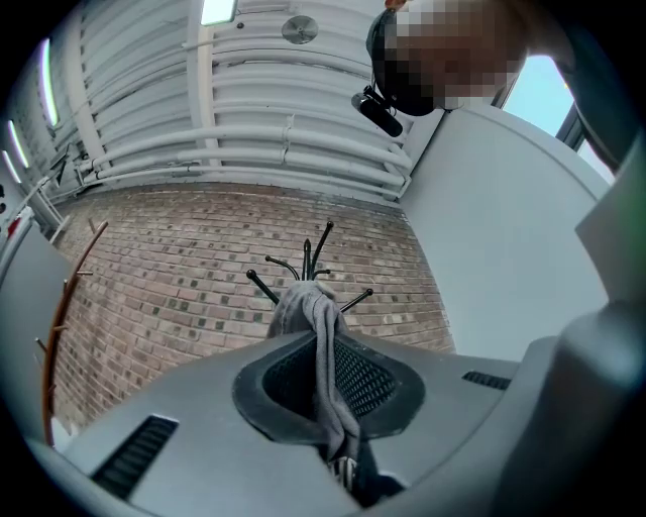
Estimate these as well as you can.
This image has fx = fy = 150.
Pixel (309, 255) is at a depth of 52.2 cm.
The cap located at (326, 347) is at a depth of 9.3 cm.
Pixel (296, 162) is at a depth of 100.3 cm.
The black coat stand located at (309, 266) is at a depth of 49.7 cm.
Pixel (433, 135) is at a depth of 98.1 cm.
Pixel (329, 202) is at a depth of 121.0 cm.
